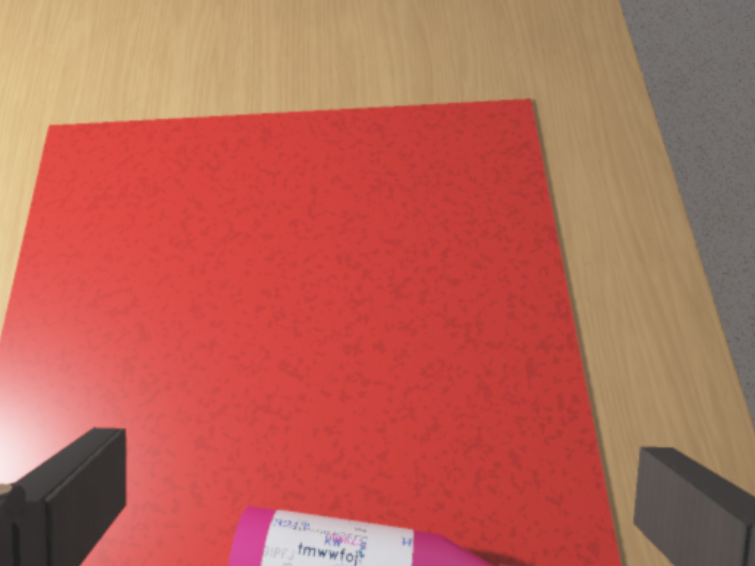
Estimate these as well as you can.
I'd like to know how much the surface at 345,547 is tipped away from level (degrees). 25
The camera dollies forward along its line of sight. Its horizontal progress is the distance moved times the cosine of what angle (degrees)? 63
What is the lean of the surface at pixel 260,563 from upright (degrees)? 85
